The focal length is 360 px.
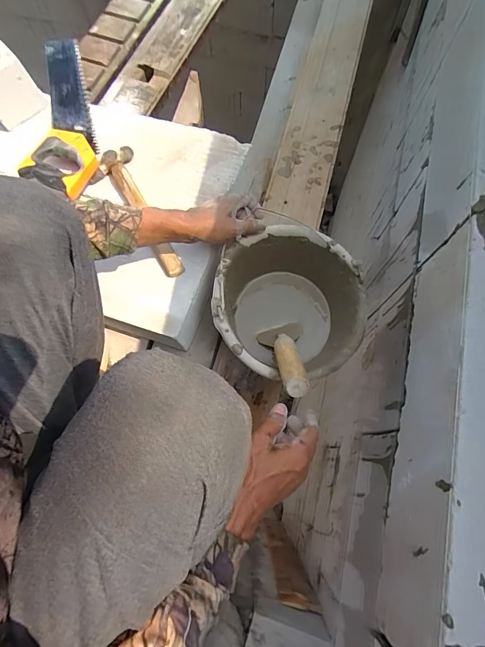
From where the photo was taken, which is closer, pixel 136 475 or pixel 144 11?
pixel 136 475

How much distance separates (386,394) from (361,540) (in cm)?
27.7

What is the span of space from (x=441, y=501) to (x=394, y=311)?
441 mm

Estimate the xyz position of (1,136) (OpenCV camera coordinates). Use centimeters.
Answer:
(-49.2, -38.1, 74.3)

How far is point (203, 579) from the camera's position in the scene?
325mm

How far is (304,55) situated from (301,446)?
3.530ft

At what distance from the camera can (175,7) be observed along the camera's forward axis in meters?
1.039

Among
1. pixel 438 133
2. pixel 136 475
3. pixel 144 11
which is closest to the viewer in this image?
pixel 136 475

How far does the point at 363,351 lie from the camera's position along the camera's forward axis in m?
0.992

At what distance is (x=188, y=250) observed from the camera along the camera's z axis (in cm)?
61.6

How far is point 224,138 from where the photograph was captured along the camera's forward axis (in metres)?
0.684

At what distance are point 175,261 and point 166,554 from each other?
0.446m

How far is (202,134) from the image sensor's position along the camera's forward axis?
27.01 inches

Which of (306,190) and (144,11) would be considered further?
(144,11)

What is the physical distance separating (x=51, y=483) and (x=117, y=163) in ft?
1.911

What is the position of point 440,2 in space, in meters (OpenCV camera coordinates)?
(0.567, -0.918, 1.043)

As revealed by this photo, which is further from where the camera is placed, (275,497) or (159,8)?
(159,8)

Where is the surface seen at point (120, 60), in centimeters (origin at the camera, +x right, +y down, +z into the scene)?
(-32.9, -70.8, 98.0)

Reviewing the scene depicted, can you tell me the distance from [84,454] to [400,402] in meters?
0.581

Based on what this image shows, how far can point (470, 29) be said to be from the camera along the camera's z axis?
83.1cm

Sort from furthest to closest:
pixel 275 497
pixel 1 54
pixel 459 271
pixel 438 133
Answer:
pixel 438 133, pixel 1 54, pixel 459 271, pixel 275 497

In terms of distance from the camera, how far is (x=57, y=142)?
2.113 ft

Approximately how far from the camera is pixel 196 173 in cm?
67.0
